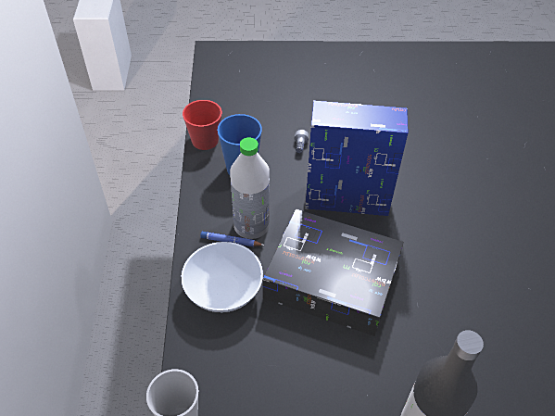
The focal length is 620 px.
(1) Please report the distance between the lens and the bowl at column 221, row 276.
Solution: 111.8 cm
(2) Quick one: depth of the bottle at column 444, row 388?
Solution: 76.6 cm
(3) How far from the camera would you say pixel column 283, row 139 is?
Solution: 134.6 cm
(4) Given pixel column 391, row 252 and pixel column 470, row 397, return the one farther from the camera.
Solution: pixel column 391, row 252
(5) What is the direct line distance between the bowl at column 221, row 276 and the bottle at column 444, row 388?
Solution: 47.6 cm
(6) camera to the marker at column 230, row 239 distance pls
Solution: 116.1 cm
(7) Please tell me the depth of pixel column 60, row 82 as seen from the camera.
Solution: 160.4 cm
